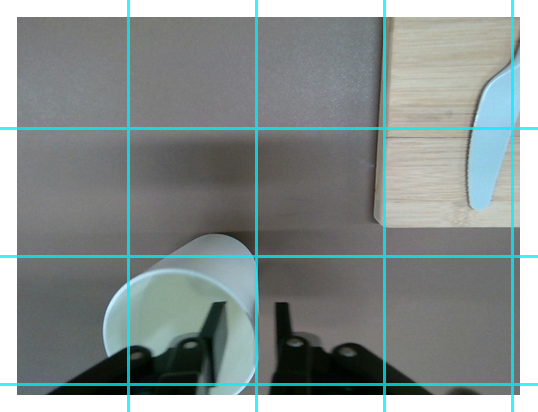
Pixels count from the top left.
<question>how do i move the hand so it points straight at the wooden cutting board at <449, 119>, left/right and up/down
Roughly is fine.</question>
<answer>113 mm right, then 108 mm up.</answer>
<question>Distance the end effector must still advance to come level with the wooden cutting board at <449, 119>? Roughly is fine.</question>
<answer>Roughly 19 mm.</answer>
